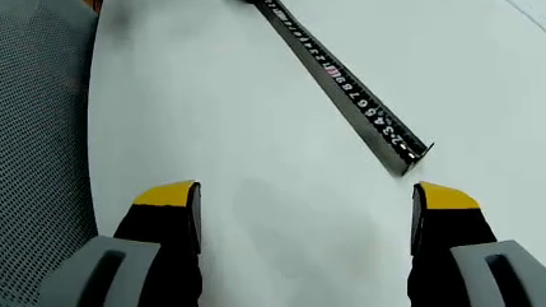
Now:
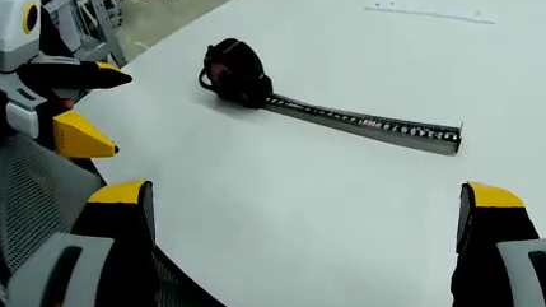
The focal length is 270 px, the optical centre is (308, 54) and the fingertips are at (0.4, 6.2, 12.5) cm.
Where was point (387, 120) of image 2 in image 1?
[354, 80]
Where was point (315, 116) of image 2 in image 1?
[291, 35]
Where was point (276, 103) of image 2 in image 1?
[268, 5]
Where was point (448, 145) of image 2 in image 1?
[398, 160]
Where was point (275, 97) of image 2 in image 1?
out of view
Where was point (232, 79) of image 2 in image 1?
out of view
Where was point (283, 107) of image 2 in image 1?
[271, 11]
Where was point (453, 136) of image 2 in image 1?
[411, 152]
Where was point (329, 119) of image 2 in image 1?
[301, 44]
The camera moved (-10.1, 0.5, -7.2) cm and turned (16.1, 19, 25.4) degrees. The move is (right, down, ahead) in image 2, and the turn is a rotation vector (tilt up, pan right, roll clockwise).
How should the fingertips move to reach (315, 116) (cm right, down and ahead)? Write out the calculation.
Match in image 1: (291, 35)
Lens distortion: small
Without the rotation = (291, 35) rotated by (-16.1, -19, -25.4) degrees = (207, 143)
Parallax in x = 207 - 315 = -108 px
Pixels from centre = 207 - 308 = -101 px
Depth = (focal length * move right - pixels from centre * move ahead) / parallax = (270 * (-10.1) - (-101) * (-7.2)) / (-108) = (-2727 - 727.2) / (-108) = -3454.2 / (-108) = 32.0 cm
Right of the camera: about 0.7 cm
Down from the camera: about 7.5 cm
From the fingertips = (right, down, depth) - fingertips = (0.7, 7.5, 32.0) - (0.4, 6.2, 12.5) = (0.3, 1.3, 19.5) cm
Between the fingers? no
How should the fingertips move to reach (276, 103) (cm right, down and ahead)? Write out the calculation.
Match in image 1: (268, 5)
Lens distortion: small
Without the rotation = (268, 5) rotated by (-16.1, -19, -25.4) degrees = (168, 125)
Parallax in x = 168 - 276 = -108 px
Pixels from centre = 168 - 308 = -140 px
Depth = (focal length * move right - pixels from centre * move ahead) / parallax = (270 * (-10.1) - (-140) * (-7.2)) / (-108) = (-2727 - 1008) / (-108) = -3735 / (-108) = 34.6 cm
Right of the camera: about -4.2 cm
Down from the camera: about 6.5 cm
From the fingertips = (right, down, depth) - fingertips = (-4.2, 6.5, 34.6) - (0.4, 6.2, 12.5) = (-4.6, 0.3, 22.1) cm
Between the fingers? no
